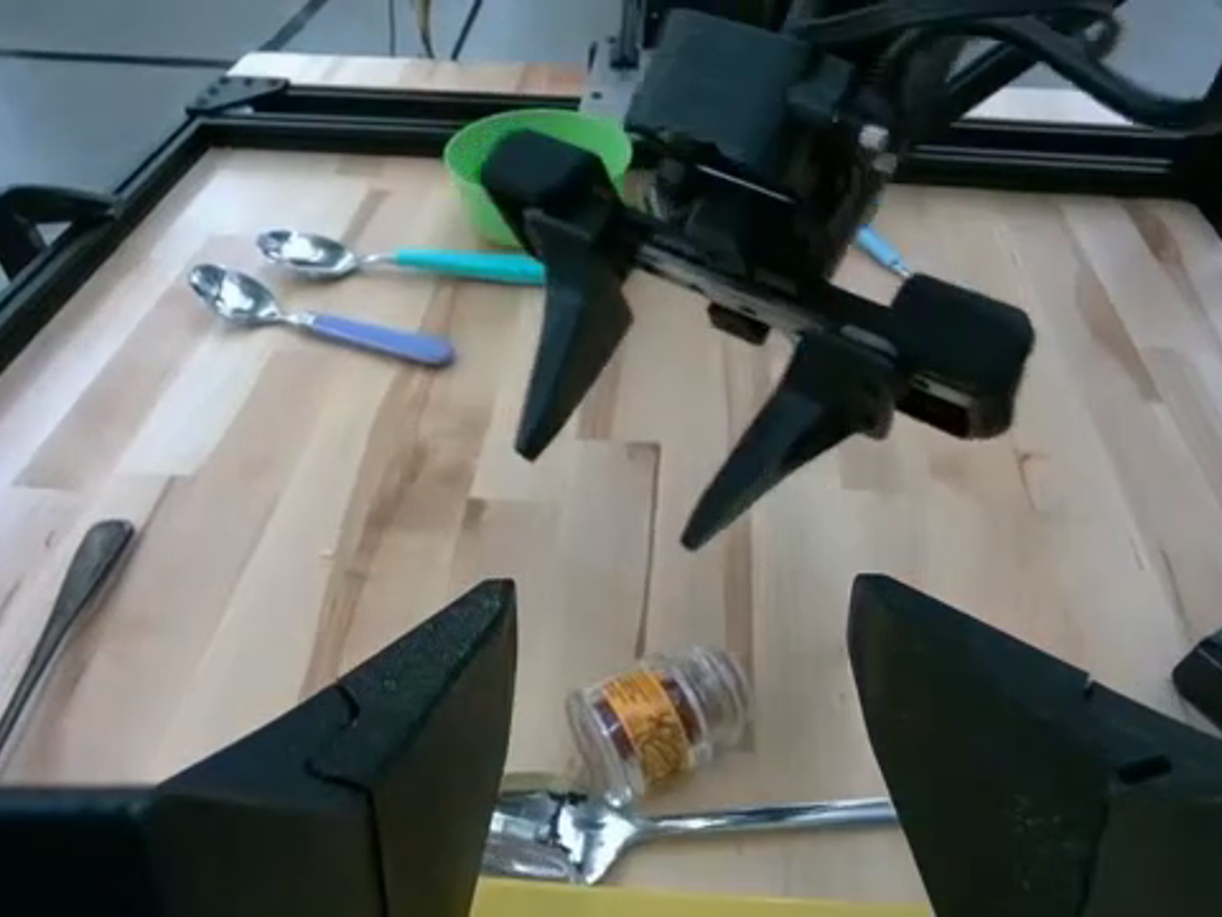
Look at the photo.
How wide should I open the fingers to get around the small jar?
a) 4.0 cm
b) 8.1 cm
c) 5.7 cm
d) 2.8 cm
a

how long the small jar is?
a) 3.1 cm
b) 6.7 cm
c) 1.4 cm
b

Let me know the depth of the small jar.
a) 27.5 cm
b) 59.2 cm
c) 127.4 cm
d) 274.0 cm
a

